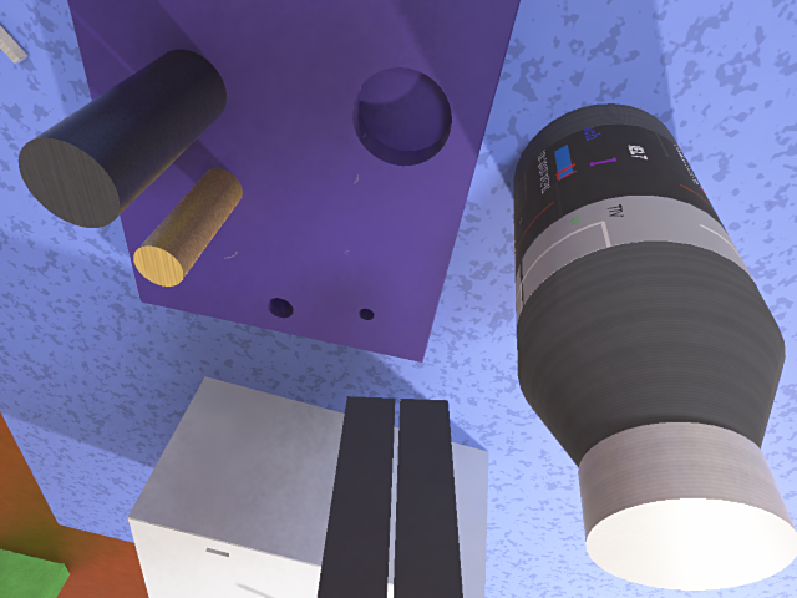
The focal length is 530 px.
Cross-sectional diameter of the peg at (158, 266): 14 millimeters
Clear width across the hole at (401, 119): 29 millimeters
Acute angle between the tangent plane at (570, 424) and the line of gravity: 28 degrees
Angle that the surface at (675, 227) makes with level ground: 90 degrees
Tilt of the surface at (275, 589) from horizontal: 0 degrees
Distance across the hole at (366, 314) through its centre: 6 millimeters
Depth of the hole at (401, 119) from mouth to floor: 10 millimeters
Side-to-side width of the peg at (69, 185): 21 millimeters
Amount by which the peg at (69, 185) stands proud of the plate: 58 millimeters
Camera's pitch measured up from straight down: 42 degrees
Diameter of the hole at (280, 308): 11 millimeters
